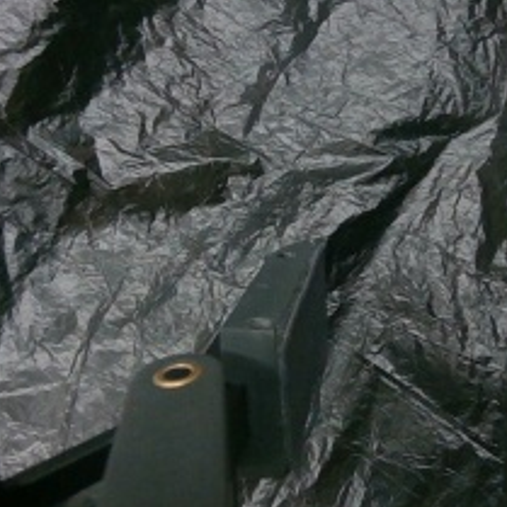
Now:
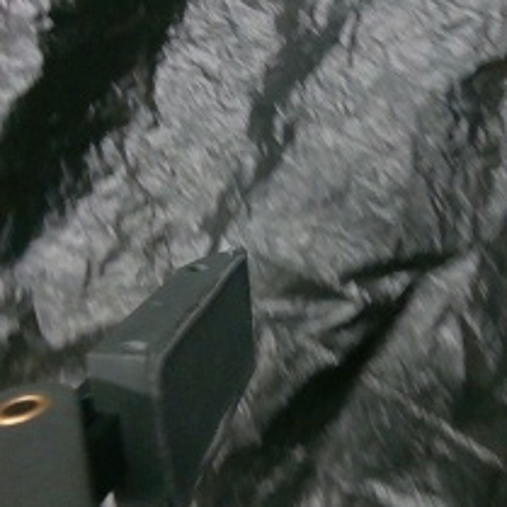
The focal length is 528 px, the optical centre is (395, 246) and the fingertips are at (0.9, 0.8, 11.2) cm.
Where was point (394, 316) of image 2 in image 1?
[422, 170]
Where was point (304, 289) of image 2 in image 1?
[339, 149]
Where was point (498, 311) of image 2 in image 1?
out of view
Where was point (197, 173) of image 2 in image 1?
[239, 47]
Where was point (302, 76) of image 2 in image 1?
out of view
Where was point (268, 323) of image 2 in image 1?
[307, 177]
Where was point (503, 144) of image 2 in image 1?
out of view
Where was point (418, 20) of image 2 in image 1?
out of view
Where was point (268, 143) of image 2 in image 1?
[303, 21]
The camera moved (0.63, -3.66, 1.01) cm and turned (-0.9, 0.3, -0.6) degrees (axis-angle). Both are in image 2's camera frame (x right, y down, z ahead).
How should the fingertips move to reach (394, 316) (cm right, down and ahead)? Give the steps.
In image 1: (422, 170)
Lens distortion: small
Corrected for the turn = (422, 170) rotated by (0.9, -0.3, 0.6) degrees = (420, 162)
Shift in y = 162 − 316 = -154 px
Pixels from centre = 162 − 246 = -84 px
Depth = (focal length × move down − pixels from centre × move ahead) / shift = (528 × (-3.66) − (-84) × 1.01) / (-154) = (-1932.48 − (-84.84)) / (-154) = -1847.64 / (-154) = 12.0 cm
Right of the camera = (x − centre x) × depth / focal length = (394 − 395) × 12.0 / 528 = 0.0 cm
Down from the camera = (y − centre y) × depth / focal length = (316 − 246) × 12.0 / 528 = 1.6 cm
Offset = (right, down, depth) − fingertips = (0.0, 1.6, 12.0) − (0.9, 0.8, 11.2) = (-0.9, 0.8, 0.8) cm
Between the fingers? maybe
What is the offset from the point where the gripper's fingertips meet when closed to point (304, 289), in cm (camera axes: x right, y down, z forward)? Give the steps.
In image 1: (339, 149)
Lens distortion: small
Corrected for the turn = (339, 149) rotated by (0.9, -0.3, 0.6) degrees = (337, 140)
Shift in y = 140 − 289 = -149 px
Pixels from centre = 140 − 246 = -106 px
Depth = (focal length × move down − pixels from centre × move ahead) / shift = (528 × (-3.66) − (-106) × 1.01) / (-149) = (-1932.48 − (-107.06)) / (-149) = -1825.42 / (-149) = 12.3 cm
Right of the camera = (x − centre x) × depth / focal length = (304 − 395) × 12.3 / 528 = -2.1 cm
Down from the camera = (y − centre y) × depth / focal length = (289 − 246) × 12.3 / 528 = 1.0 cm
Offset = (right, down, depth) − fingertips = (-2.1, 1.0, 12.3) − (0.9, 0.8, 11.2) = (-3.0, 0.2, 1.1) cm
Between the fingers? maybe
